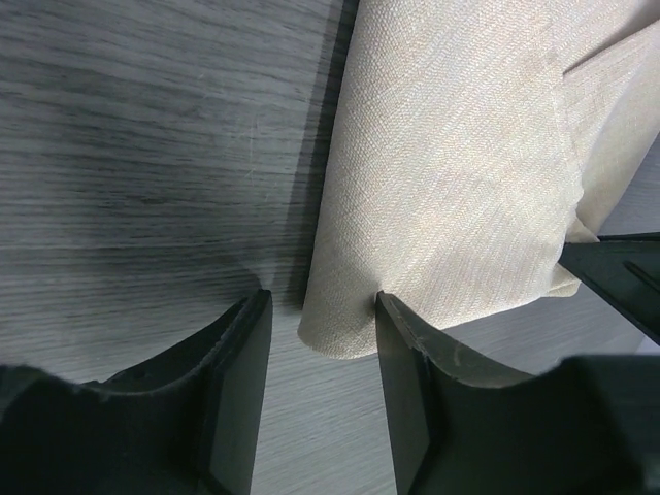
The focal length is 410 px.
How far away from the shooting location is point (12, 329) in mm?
109

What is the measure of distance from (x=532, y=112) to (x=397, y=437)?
0.157 meters

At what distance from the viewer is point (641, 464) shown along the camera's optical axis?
29 mm

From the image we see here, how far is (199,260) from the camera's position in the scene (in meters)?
0.131

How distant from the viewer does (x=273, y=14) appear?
0.111m

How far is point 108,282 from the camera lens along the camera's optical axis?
0.386ft

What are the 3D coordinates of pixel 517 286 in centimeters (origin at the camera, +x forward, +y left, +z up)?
(22.8, -10.5, -2.1)

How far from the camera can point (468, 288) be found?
0.676ft

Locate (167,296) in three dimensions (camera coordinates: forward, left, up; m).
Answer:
(0.131, 0.053, -0.015)

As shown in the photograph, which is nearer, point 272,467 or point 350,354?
point 350,354

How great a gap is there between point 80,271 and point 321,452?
0.172 m

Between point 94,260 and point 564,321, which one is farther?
point 564,321

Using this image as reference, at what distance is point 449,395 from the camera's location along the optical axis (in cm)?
6.2

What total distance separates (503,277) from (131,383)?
20.0 centimetres

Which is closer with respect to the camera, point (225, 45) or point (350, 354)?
point (225, 45)

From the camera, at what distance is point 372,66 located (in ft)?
0.418

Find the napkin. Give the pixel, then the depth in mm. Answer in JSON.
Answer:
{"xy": [454, 155], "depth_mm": 169}

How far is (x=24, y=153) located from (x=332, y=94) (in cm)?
8.7
